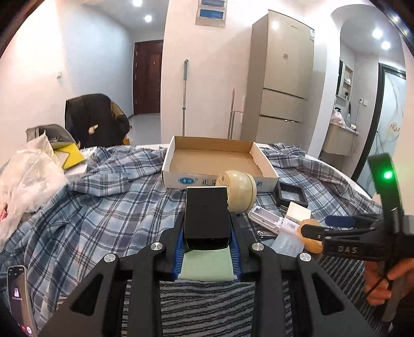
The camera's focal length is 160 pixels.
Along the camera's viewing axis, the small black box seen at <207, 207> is 0.108 meters out.
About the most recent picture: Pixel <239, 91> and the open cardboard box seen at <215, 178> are 1.635 meters apart.
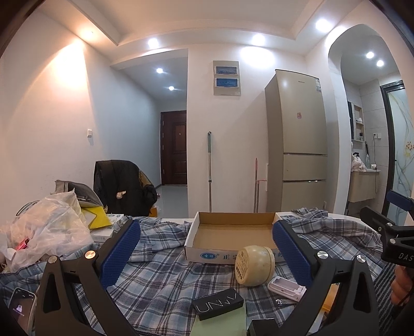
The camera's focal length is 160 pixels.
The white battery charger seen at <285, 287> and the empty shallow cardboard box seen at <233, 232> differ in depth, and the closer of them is the white battery charger.
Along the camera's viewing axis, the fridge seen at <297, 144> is 1.249 meters out.
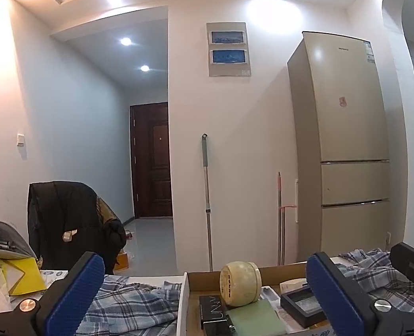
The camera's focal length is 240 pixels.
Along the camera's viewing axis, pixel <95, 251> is 1.292 meters out.
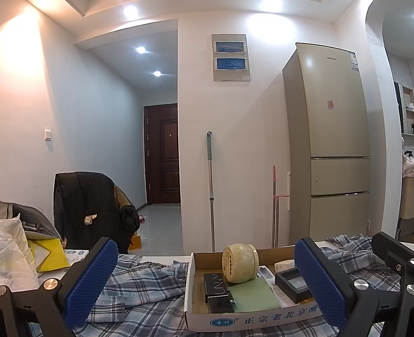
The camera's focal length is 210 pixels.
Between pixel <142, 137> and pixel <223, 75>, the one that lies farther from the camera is pixel <142, 137>.
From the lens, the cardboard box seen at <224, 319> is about 0.218 meters away.
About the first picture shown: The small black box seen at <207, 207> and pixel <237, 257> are 0.043 meters apart.
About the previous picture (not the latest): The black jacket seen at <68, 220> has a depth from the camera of 1.292 meters.
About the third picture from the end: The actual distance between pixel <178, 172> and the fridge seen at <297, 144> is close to 3.665 meters.
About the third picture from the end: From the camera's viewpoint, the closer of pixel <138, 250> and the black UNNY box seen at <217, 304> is the black UNNY box seen at <217, 304>.
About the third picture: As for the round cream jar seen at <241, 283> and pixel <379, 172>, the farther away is pixel <379, 172>.
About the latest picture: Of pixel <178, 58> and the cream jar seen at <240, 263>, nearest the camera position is the cream jar seen at <240, 263>.
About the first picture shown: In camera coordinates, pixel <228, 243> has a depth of 0.096 meters.
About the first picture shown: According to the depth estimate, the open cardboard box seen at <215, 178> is 0.293 meters from the camera.
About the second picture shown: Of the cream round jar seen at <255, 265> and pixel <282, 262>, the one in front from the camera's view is the cream round jar seen at <255, 265>.
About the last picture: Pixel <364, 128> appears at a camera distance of 1.199 meters.
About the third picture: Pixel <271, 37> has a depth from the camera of 1.758 meters.
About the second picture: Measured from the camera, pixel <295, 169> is 1.281 meters away.
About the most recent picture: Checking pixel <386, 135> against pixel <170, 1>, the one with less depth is pixel <386, 135>.
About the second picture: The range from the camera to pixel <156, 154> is 4.263 meters.
